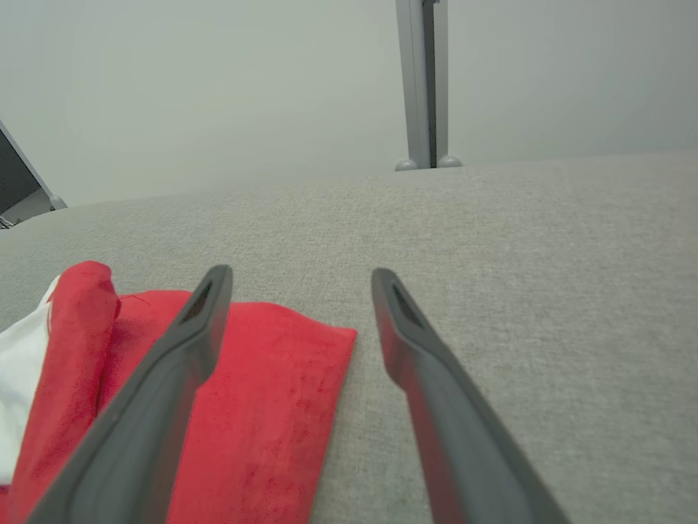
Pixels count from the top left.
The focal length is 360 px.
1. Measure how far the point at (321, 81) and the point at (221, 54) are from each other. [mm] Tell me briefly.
That's roughly 180 millimeters.
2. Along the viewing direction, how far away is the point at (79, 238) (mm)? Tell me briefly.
About 370 millimeters from the camera.
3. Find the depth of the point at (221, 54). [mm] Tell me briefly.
Roughly 580 millimeters.
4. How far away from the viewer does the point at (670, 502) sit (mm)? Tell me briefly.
I'd estimate 121 millimeters.
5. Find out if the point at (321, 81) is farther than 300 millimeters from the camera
Yes
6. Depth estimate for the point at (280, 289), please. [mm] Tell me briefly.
Somewhere near 232 millimeters.
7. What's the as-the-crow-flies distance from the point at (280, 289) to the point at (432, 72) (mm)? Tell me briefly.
Around 477 millimeters.
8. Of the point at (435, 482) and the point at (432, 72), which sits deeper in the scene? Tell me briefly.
The point at (432, 72) lies farther out.
